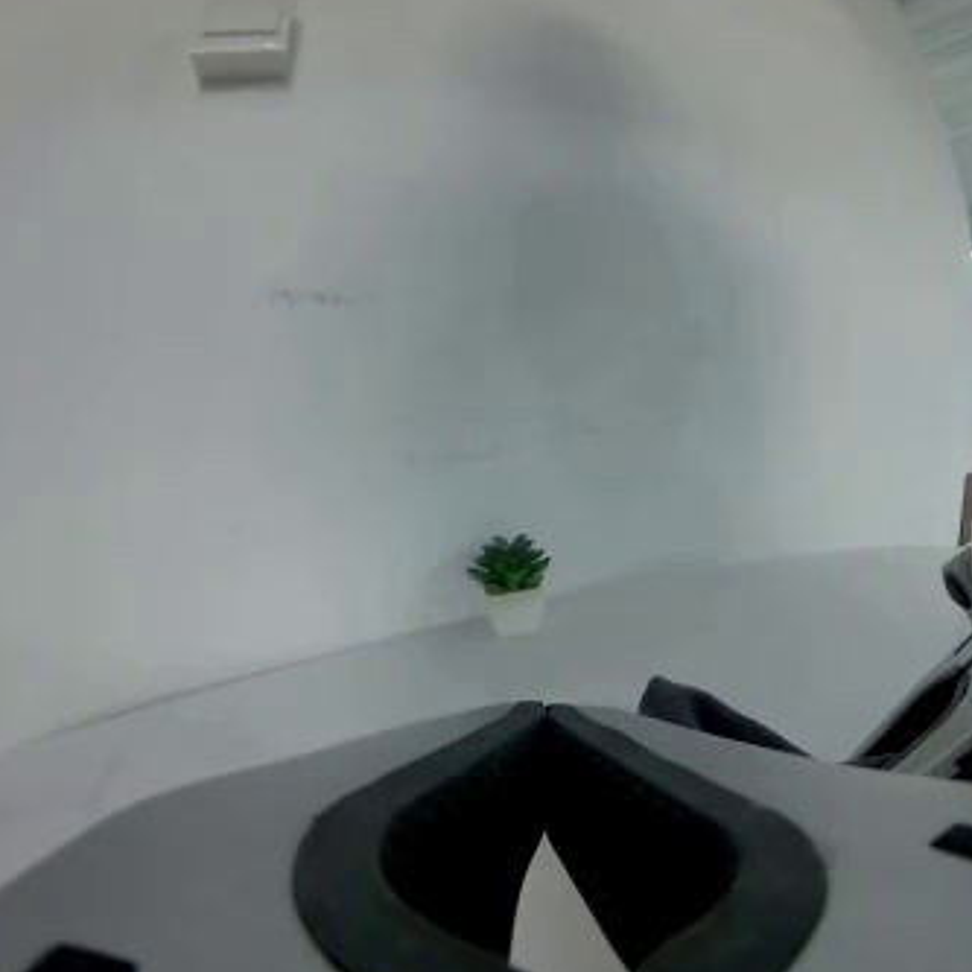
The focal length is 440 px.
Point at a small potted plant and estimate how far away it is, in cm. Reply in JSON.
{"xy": [509, 567], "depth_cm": 37.7}
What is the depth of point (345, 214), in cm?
33.4
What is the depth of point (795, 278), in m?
0.580
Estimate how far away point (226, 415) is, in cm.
31.6
